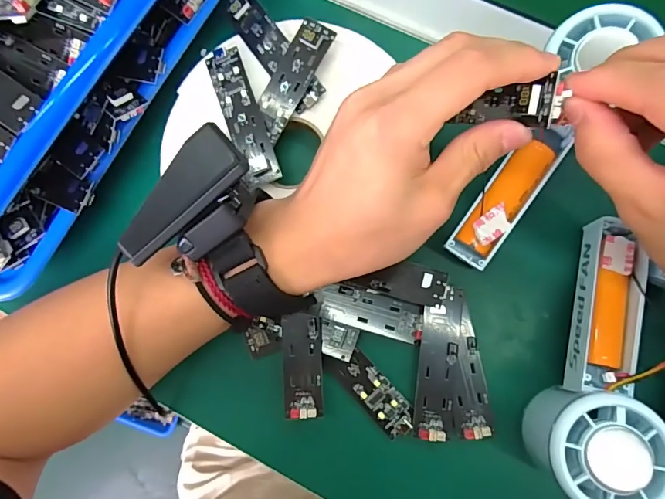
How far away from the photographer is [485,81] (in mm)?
174

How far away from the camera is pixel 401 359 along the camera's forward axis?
0.895 ft

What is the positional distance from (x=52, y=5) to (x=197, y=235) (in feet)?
0.578

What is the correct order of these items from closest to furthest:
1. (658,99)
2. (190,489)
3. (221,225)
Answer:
(658,99) → (221,225) → (190,489)

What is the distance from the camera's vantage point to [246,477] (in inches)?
16.49

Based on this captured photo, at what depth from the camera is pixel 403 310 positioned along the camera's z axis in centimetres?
27.3

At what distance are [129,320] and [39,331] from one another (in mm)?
69

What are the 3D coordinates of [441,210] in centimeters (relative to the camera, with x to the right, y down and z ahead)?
(5.0, -1.8, 20.0)

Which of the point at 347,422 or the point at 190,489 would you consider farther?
the point at 190,489

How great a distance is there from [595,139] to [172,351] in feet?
0.786

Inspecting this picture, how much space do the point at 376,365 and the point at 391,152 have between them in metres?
0.148

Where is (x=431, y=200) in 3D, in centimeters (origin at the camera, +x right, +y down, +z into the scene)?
(4.5, -2.2, 19.6)

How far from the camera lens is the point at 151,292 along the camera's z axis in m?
0.235

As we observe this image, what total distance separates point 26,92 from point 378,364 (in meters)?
0.258

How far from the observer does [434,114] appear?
177 millimetres

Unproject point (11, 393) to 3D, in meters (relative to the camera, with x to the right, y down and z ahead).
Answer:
(-0.178, 0.080, 0.242)

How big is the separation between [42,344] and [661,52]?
0.332 meters

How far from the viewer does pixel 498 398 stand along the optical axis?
0.875 ft

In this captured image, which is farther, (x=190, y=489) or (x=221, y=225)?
(x=190, y=489)

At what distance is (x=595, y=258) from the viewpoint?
246 millimetres

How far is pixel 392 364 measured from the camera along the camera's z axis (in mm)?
273

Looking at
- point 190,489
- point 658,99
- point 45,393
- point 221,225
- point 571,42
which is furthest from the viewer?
point 190,489

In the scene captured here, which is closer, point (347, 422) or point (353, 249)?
point (353, 249)
